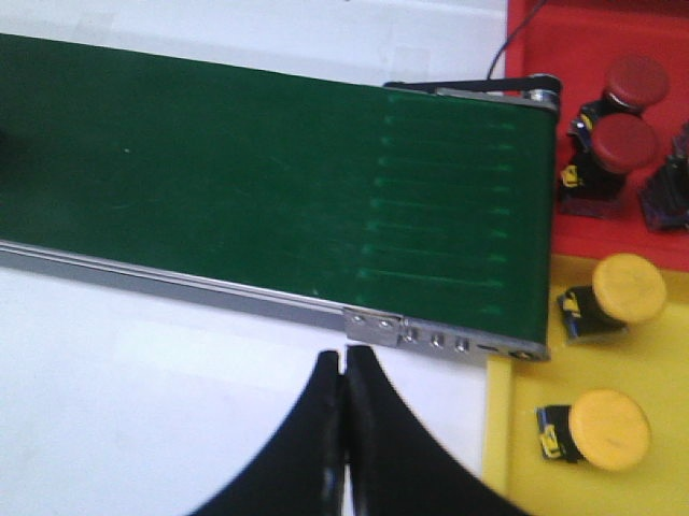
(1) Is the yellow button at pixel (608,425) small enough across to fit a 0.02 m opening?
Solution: No
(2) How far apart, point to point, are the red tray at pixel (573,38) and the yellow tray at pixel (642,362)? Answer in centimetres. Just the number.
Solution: 26.9
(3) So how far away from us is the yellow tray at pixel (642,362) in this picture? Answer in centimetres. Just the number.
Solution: 34.6
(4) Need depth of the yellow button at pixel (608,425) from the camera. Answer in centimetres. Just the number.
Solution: 26.2
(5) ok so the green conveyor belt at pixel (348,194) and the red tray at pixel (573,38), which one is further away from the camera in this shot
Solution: red tray
